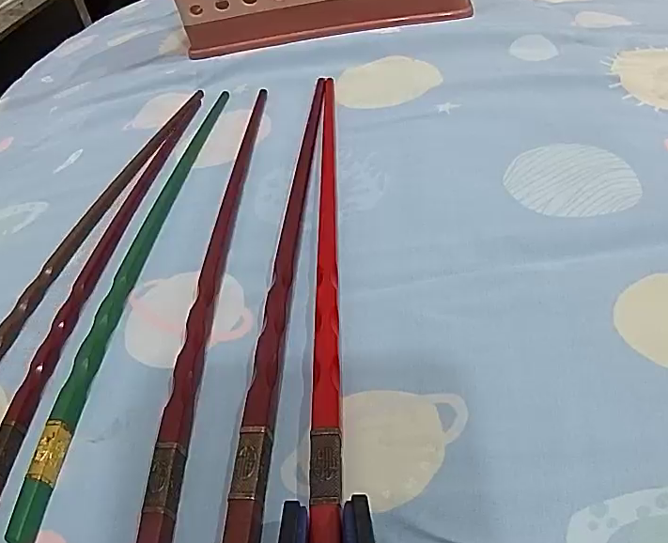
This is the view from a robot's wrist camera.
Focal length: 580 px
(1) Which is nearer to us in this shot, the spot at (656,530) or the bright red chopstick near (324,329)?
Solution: The spot at (656,530) is nearer.
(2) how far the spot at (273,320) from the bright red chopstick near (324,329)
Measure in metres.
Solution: It comes to 0.017 m.
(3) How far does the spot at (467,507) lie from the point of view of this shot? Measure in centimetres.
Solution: That's 11.7 cm.
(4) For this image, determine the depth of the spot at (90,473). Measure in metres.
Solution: The camera is 0.144 m from the spot at (90,473).
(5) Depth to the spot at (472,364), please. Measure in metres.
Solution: Depth: 0.145 m.
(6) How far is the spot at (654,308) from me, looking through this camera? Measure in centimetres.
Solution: Estimated at 14.5 cm.
